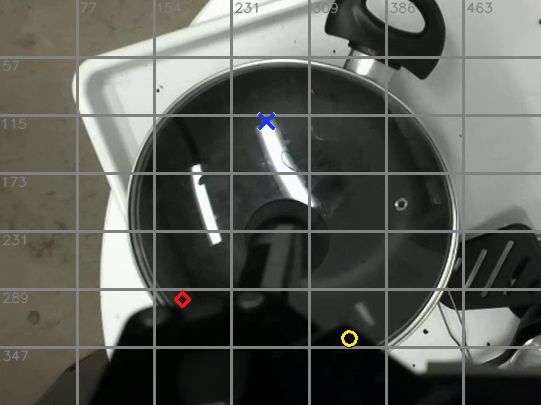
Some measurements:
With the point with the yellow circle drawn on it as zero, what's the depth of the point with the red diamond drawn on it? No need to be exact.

Approx. 34 cm

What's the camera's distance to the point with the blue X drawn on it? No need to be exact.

Approx. 39 cm

